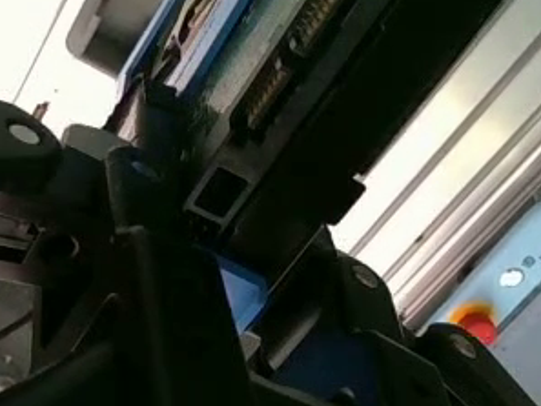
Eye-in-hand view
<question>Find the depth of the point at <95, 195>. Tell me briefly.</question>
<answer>I'd estimate 4.5 inches.</answer>
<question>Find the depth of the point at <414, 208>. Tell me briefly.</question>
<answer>I'd estimate 23.6 inches.</answer>
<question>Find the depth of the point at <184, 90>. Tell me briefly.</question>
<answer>I'd estimate 5.8 inches.</answer>
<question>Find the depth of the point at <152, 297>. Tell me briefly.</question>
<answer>I'd estimate 3.3 inches.</answer>
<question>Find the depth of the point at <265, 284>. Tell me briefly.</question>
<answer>I'd estimate 5.0 inches.</answer>
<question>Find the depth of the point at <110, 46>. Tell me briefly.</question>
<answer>I'd estimate 18.8 inches.</answer>
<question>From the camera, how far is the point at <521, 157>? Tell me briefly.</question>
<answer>The point at <521, 157> sits about 23.0 inches away.</answer>
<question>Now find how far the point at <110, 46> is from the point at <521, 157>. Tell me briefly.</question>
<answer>Straight line: 12.8 inches.</answer>
